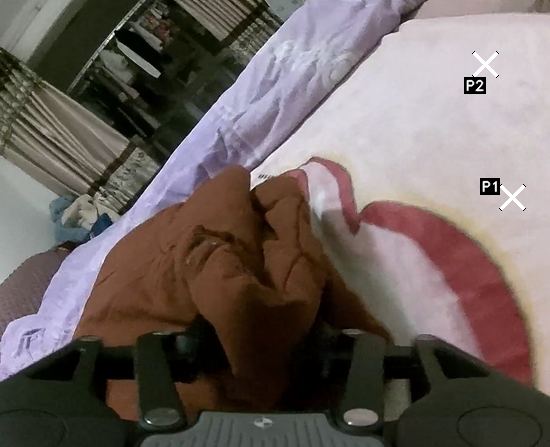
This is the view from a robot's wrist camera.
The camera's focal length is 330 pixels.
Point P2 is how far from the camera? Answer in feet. Depth: 0.7 ft.
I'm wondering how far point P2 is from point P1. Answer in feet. Looks like 0.5 ft.
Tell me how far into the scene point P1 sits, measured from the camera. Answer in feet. It's 0.5 ft away.
